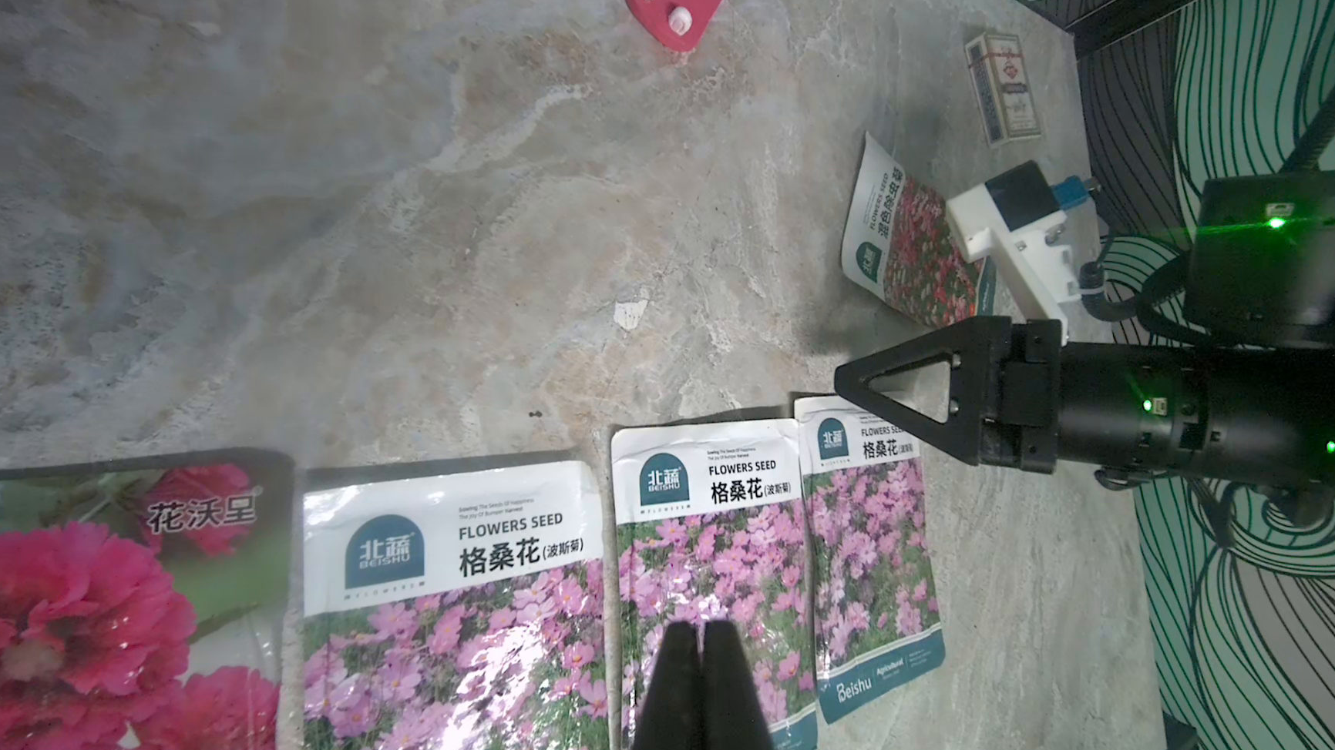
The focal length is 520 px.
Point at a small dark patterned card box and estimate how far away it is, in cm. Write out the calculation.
Pixel: (1004, 85)
Opposite edges: (989, 32), (1015, 140)
Apparent size = √((1015 − 989)² + (140 − 32)²) = 111 px
Physical size ≈ 9.0 cm
Depth = focal length × physical size / apparent size = 520 × 9.0 / 111 = 42.2 cm
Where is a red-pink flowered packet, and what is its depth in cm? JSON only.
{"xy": [911, 241], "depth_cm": 38.2}
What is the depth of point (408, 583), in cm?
20.0
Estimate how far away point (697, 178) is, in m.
0.296
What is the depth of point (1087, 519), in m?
0.475
